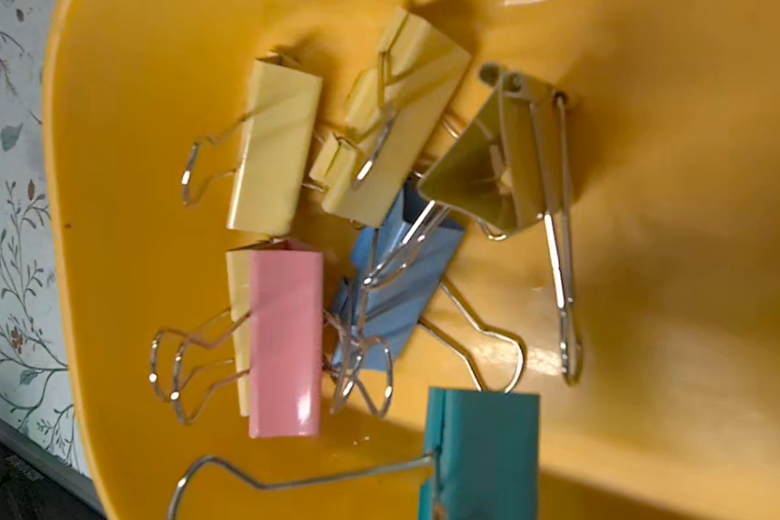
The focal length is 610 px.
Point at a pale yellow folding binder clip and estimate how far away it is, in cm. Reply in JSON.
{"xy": [403, 94], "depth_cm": 15.8}
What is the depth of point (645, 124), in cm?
13.9
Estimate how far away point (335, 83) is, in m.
0.190
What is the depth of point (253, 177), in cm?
19.0
